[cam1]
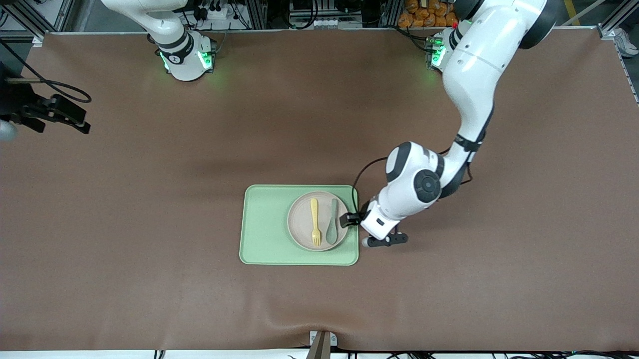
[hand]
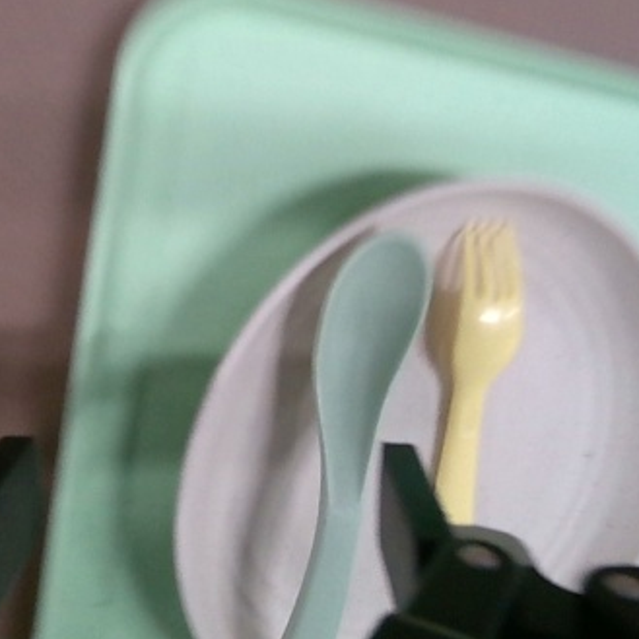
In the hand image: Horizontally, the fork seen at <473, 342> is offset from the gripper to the right.
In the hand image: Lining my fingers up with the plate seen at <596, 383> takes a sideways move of 14 cm right.
